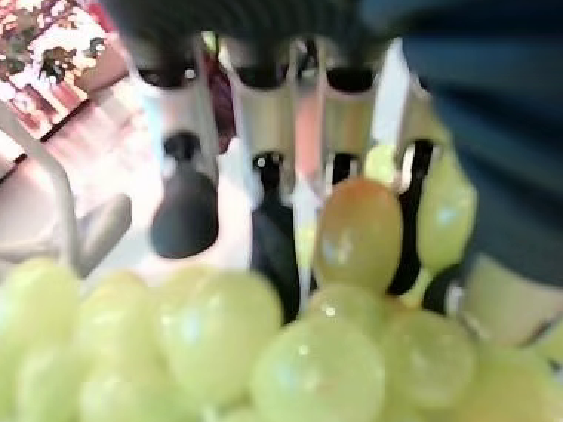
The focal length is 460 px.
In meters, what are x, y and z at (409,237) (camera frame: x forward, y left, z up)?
(0.100, -0.028, -0.006)

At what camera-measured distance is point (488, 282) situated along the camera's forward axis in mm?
72

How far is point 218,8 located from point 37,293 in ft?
0.26

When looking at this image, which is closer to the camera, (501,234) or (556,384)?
(501,234)

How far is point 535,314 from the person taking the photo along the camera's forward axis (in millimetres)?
73

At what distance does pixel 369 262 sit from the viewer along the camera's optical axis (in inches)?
3.78

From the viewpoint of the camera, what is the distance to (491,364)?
8.6 cm

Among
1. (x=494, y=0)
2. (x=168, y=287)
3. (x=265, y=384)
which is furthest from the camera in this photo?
(x=168, y=287)

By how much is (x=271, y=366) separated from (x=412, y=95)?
0.07 m

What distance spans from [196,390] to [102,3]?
6.4 centimetres

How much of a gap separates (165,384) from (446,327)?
0.181 feet

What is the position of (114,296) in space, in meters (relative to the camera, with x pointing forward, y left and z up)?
(0.105, 0.038, -0.020)

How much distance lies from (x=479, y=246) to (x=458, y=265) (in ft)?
0.04

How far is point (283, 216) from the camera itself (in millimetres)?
113

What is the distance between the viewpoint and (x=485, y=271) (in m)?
0.07

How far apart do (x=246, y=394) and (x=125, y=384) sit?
25mm

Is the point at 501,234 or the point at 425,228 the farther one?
the point at 425,228

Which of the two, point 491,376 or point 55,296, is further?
point 55,296

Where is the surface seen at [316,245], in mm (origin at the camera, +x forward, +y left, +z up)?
(105, -8, -8)

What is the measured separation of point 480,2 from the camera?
0.153ft

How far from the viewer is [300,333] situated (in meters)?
0.07

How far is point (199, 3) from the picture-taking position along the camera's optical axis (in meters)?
0.07

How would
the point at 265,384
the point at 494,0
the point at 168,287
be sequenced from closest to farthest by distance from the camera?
the point at 494,0 → the point at 265,384 → the point at 168,287
